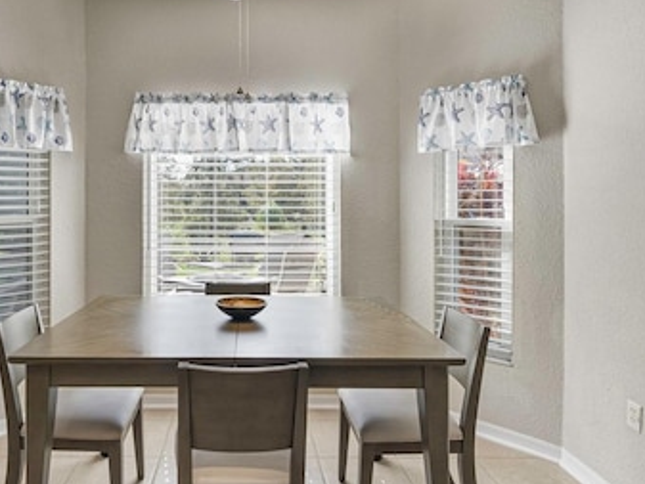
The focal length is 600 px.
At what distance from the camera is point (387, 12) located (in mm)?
3798

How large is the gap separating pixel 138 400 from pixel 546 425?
2093 mm

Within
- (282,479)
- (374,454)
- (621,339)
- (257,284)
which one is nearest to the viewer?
(282,479)

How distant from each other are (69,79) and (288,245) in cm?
171

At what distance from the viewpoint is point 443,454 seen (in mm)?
2038

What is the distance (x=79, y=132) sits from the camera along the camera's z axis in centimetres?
359

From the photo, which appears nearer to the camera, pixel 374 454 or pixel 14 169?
pixel 374 454

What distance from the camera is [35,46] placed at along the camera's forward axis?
330 cm

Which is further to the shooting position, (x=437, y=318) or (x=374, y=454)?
(x=437, y=318)

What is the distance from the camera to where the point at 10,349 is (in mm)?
2149

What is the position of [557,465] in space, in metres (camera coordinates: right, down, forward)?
(1.14, 1.10, 3.21)

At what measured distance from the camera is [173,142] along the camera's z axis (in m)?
3.62

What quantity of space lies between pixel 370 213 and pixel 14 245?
7.03ft

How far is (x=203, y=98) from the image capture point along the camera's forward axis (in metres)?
3.63

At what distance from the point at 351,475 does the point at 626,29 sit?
7.60 ft

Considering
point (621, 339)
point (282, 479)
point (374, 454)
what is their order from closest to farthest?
1. point (282, 479)
2. point (374, 454)
3. point (621, 339)

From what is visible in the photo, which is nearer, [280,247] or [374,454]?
[374,454]

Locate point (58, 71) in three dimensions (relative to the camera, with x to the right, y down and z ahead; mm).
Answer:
(-1601, -1031, 3444)

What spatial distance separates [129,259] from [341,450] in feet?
5.77

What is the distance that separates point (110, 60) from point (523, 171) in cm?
251

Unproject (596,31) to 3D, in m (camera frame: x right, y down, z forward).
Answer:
(1.23, -0.97, 2.91)

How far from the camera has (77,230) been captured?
3581 millimetres

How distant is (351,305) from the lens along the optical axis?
293cm
